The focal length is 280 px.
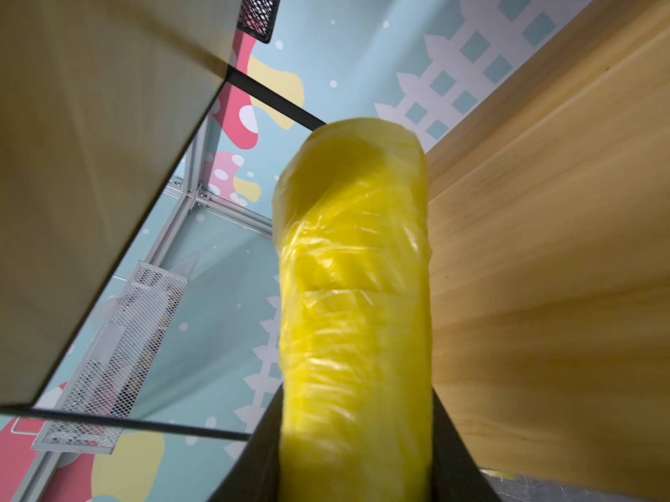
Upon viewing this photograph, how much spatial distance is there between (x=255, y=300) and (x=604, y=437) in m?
0.71

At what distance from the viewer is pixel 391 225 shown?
0.241 feet

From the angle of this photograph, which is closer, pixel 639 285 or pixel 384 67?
pixel 639 285

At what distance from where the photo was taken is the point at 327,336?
6.7cm

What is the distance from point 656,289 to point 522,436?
0.214 ft

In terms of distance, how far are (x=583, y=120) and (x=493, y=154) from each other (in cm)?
4.6

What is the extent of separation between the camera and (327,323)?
0.07 meters

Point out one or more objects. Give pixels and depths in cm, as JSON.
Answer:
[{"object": "board", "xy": [586, 261], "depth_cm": 10.2}, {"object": "yellow roll", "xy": [352, 282], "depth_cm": 6.9}]

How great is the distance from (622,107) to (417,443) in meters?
0.15

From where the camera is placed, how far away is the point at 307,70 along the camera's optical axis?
1.495 feet

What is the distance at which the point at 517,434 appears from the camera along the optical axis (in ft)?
0.35

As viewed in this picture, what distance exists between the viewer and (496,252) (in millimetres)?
140

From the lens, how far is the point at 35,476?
454mm

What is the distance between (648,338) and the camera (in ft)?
0.27

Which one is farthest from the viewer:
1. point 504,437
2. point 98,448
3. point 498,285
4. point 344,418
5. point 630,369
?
point 98,448

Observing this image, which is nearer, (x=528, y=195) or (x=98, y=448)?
(x=528, y=195)

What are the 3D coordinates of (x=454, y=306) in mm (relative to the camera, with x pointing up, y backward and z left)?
(-28, -153, -67)

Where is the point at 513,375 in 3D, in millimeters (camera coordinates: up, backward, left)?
(-48, -113, -74)
